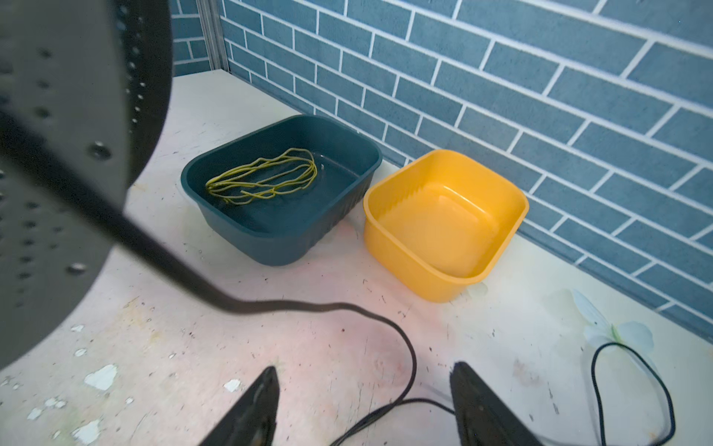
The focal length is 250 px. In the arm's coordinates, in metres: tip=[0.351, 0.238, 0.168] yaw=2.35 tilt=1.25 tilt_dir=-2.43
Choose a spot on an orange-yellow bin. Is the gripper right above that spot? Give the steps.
Orange-yellow bin: at (446, 211)
Where the gripper would land: (326, 442)
Error right in the image ≈ 0.175 m
Error up in the image ≈ 0.287 m
Image right, in the arm's axes = (cos(yaw), sin(yaw)) = (cos(2.35), sin(2.35)) = (-0.703, 0.711)
Image up, in the arm's axes = (-sin(yaw), cos(yaw)) = (-0.711, -0.703)
Move = error right · image right + error up · image up = 0.175 · (-0.703, 0.711) + 0.287 · (-0.711, -0.703) = (-0.327, -0.077) m
New position = tip + move = (0.351, 0.238) + (-0.327, -0.077) = (0.024, 0.161) m
Length of the move = √((-0.327)² + (-0.077)²) = 0.336 m
Lined up (within 0.02 m)? 0.336 ≥ 0.02, so no
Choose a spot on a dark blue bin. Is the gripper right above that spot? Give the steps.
Dark blue bin: at (347, 151)
Where the gripper would land: (326, 442)
Error right in the image ≈ 0.001 m
Error up in the image ≈ 0.356 m
Image right, in the arm's axes = (cos(yaw), sin(yaw)) = (cos(2.35), sin(2.35)) = (-0.703, 0.711)
Image up, in the arm's axes = (-sin(yaw), cos(yaw)) = (-0.711, -0.703)
Move = error right · image right + error up · image up = 0.001 · (-0.703, 0.711) + 0.356 · (-0.711, -0.703) = (-0.254, -0.250) m
New position = tip + move = (0.351, 0.238) + (-0.254, -0.250) = (0.097, -0.012) m
Length of the move = √((-0.254)² + (-0.250)²) = 0.356 m
Lined up (within 0.02 m)? 0.356 ≥ 0.02, so no
